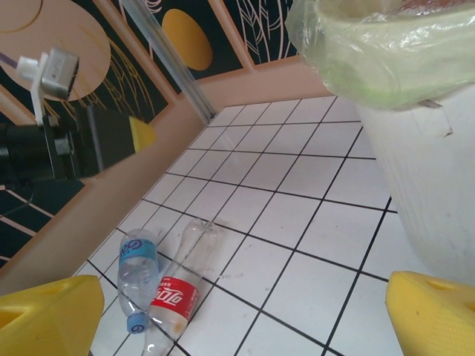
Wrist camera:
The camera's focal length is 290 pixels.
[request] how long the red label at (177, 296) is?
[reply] About 0.059 meters.
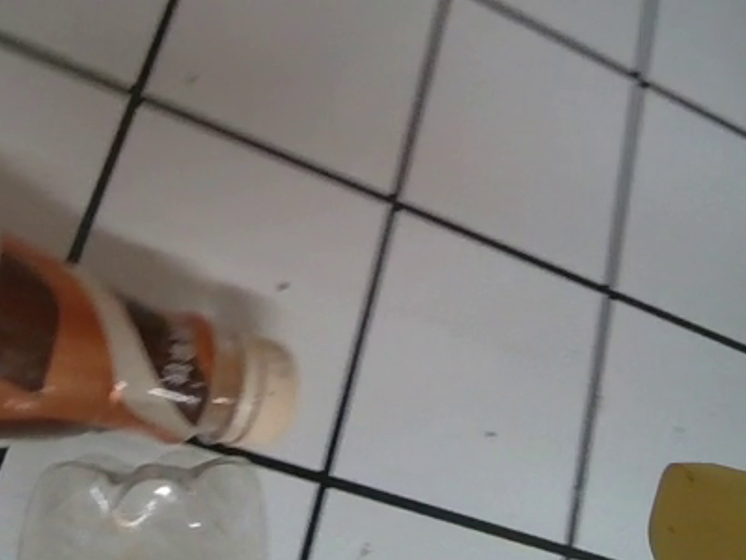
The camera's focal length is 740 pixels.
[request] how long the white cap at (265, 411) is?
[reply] About 0.030 meters.
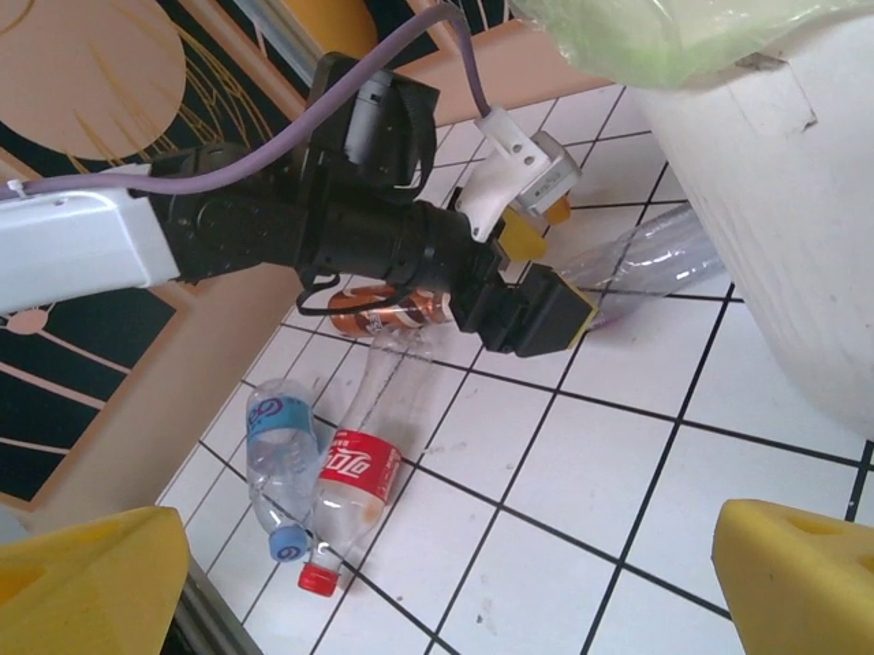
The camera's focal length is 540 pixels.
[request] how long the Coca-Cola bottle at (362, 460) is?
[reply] About 0.272 meters.
